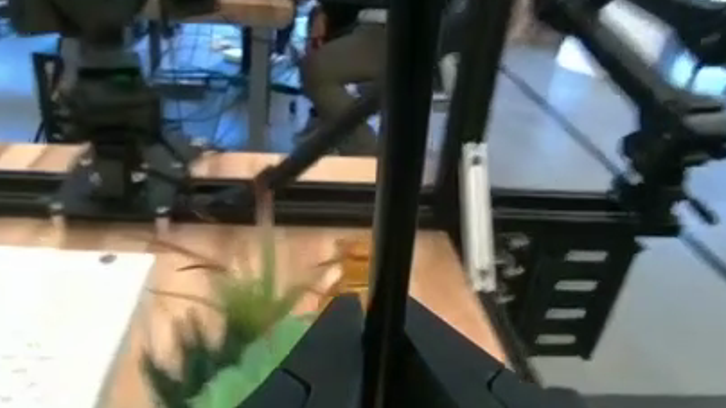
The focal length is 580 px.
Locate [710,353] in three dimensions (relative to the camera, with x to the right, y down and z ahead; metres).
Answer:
(1.154, 0.499, 1.993)

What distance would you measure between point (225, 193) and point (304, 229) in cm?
9.9

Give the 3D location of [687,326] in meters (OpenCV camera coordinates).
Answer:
(1.143, 0.434, 2.115)

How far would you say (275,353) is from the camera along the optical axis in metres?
0.254

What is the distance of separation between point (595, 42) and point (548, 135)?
3050mm

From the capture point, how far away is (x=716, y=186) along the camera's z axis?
3.297m

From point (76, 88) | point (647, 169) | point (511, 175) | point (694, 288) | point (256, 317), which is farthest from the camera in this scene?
point (511, 175)

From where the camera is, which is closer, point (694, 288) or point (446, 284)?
point (446, 284)

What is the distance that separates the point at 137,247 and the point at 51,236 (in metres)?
0.094

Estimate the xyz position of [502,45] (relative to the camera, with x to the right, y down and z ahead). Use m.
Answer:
(0.144, -0.165, 0.626)

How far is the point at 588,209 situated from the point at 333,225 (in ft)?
1.052

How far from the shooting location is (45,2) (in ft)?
1.232

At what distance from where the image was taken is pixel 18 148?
30.63 inches

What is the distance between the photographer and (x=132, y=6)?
1.311ft

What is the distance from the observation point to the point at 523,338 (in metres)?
0.789

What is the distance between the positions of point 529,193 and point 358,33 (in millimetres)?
1800

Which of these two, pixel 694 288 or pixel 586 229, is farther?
pixel 694 288

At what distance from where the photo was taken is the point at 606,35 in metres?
0.722

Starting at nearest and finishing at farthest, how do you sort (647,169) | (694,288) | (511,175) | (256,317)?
(256,317) → (647,169) → (694,288) → (511,175)

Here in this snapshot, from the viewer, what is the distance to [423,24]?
0.065m

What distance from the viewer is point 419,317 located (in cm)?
9.4

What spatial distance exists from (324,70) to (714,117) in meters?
1.896

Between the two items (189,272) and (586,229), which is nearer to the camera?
(189,272)
